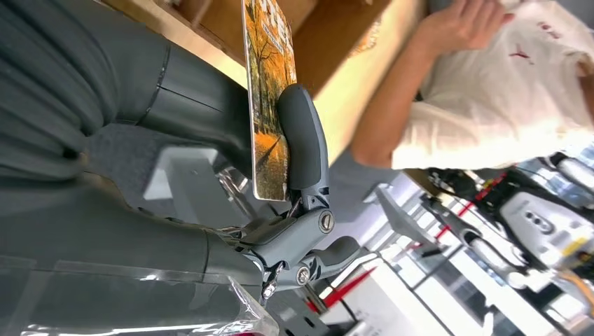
point (302,34) camera range (inches):
12.1
depth of point (315,17) (inches):
11.9
point-to-point distance point (302,34)–point (315,17) (inches):
0.8
